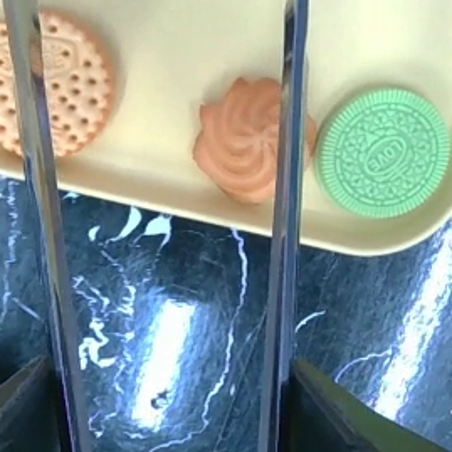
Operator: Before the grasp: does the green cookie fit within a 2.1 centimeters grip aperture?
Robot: no
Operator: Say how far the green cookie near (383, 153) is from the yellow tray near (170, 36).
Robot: I get 8.2 centimeters.
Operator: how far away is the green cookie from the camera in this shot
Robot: Looks like 22.4 centimeters.
